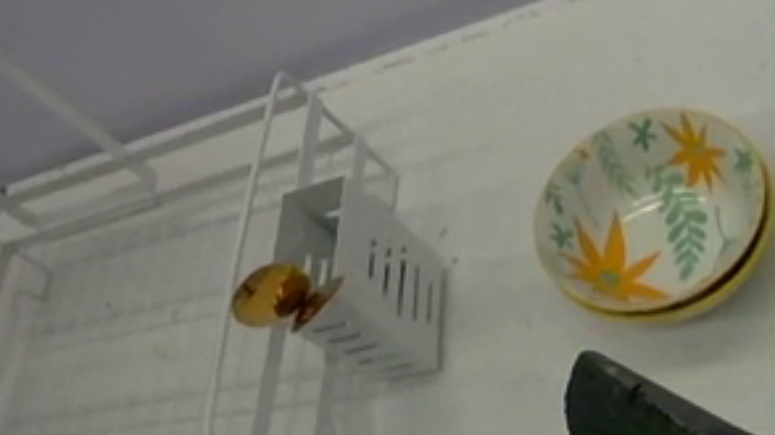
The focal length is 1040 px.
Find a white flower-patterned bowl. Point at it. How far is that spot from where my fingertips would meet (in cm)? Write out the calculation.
Where the fingertips would meet: at (269, 347), depth ≈ 14.9 cm
White flower-patterned bowl: at (647, 217), depth ≈ 58.5 cm
Ahead = object depth - fingertip depth = 58.5 - 14.9 = 43.6 cm
Right of the fingertips ≈ 20.9 cm
Down from the fingertips ≈ -2.0 cm
Distance = √(ahead² + right² + down²) = √(43.6² + 20.9² + (-2.0)²) = 48.4 cm
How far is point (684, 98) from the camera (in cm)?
63.8
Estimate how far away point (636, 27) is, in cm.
69.0
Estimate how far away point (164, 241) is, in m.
0.899
